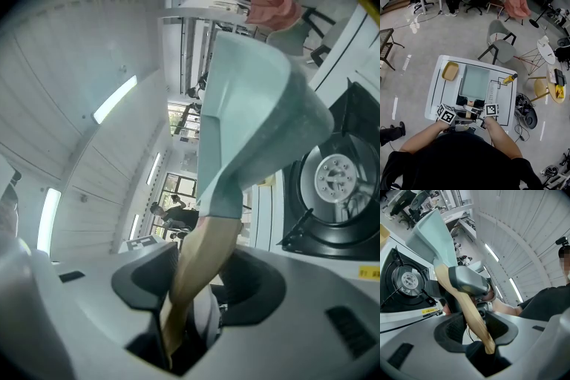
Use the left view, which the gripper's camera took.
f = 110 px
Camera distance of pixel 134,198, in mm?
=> 3105
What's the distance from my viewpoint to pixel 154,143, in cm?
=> 353.5
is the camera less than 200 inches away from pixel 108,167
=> yes
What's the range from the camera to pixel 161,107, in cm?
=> 335.1
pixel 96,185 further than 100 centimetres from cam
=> yes
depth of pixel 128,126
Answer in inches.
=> 88.8
